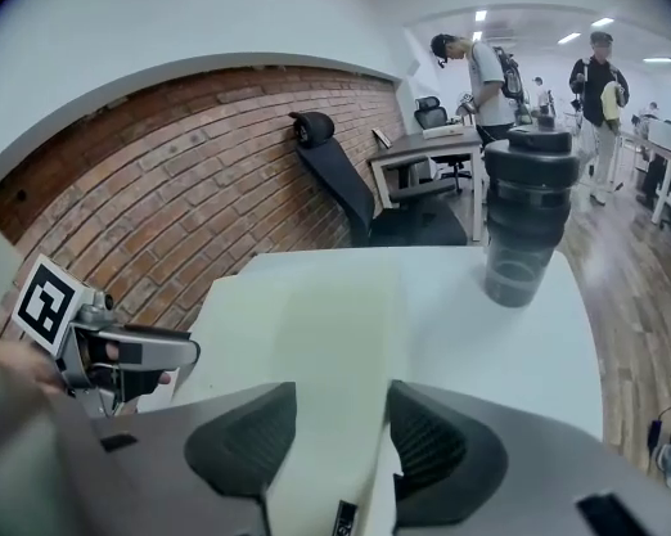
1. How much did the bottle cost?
The photo can't show that.
2. Next: the surface at column 426, row 185 or the desk at column 427, row 149, which is closer to the camera? Use a full sentence.
Depth-wise, of the surface at column 426, row 185 and the desk at column 427, row 149, the nearer is the surface at column 426, row 185.
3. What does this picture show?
A gripper's two dark jaws are over a white table with a pale sheet and a dark bottle on it, in an office with a brick wall, black chairs and people in the background.
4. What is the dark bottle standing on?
The white table.
5. The black office chair at column 337, row 174 — depth? (Unit: centimeters) Round it. Use a full sentence.
In camera coordinates, the black office chair at column 337, row 174 has a depth of 85 cm.
